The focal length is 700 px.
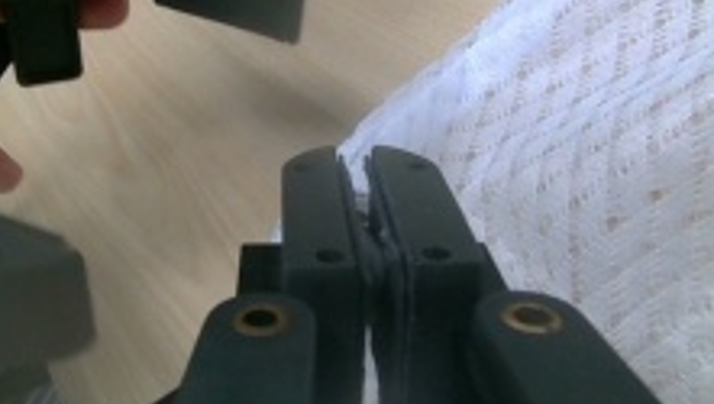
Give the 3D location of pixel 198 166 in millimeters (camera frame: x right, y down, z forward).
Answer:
(-57, -13, 246)

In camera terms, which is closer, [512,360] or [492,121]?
[512,360]

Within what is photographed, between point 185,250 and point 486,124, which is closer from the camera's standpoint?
point 486,124

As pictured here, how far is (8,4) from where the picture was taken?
0.162m

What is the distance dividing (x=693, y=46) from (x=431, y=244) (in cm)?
8.9

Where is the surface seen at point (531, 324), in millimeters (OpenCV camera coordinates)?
(17, 12, 72)

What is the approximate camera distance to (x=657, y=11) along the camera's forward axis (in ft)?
0.473

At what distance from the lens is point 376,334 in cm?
8.4

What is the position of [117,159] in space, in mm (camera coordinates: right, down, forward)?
(-99, -17, 281)

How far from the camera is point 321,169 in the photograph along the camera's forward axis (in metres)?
0.097

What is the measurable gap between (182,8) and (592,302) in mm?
117

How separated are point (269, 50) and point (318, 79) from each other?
3.2 cm

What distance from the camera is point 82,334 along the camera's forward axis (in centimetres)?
10.3

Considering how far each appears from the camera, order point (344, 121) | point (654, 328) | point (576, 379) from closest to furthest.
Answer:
point (576, 379), point (654, 328), point (344, 121)

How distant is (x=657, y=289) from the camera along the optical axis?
0.131m

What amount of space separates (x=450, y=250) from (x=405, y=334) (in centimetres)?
1.0

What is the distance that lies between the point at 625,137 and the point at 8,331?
0.114m

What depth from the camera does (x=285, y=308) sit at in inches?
2.79

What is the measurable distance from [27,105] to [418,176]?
32.5 centimetres

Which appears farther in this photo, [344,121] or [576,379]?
[344,121]

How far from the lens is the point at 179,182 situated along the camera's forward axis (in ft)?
0.821

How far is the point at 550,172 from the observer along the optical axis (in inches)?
5.90

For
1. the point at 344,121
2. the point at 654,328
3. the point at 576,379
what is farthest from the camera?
the point at 344,121
